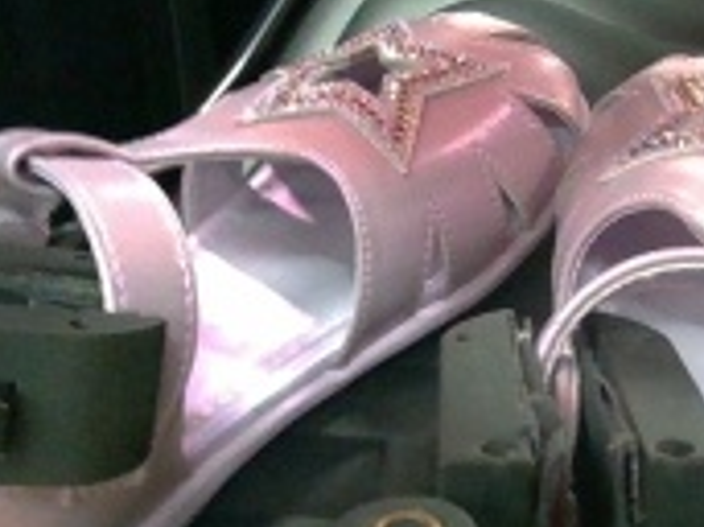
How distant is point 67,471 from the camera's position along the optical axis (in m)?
0.121

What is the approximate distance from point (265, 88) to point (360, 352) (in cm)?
5.5

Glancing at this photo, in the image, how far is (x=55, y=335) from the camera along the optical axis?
4.55 inches

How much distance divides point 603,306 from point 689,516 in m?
0.053

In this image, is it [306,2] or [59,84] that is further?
[59,84]

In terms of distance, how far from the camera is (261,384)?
0.586 ft

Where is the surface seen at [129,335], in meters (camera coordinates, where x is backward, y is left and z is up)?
(-0.120, 0.028, -0.010)

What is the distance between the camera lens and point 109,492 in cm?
14.5

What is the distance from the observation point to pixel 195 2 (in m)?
1.401

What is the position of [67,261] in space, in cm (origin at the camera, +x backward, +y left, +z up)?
(-14.2, 4.2, 0.0)

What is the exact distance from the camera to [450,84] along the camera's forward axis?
0.590 ft

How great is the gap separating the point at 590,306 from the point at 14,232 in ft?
0.343

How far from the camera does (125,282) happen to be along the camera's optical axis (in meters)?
0.131

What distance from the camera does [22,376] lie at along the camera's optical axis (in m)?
0.117

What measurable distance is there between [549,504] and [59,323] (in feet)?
0.224

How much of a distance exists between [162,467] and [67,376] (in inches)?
1.76

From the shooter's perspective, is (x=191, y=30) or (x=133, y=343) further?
(x=191, y=30)

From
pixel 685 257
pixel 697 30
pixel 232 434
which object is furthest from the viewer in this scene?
pixel 697 30

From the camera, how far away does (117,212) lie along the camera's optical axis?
136 mm

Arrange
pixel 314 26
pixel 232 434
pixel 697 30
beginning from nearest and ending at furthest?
pixel 232 434
pixel 697 30
pixel 314 26

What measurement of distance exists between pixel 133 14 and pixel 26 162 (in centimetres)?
131.0

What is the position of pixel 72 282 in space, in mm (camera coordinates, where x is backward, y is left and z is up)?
(-136, 40, -3)
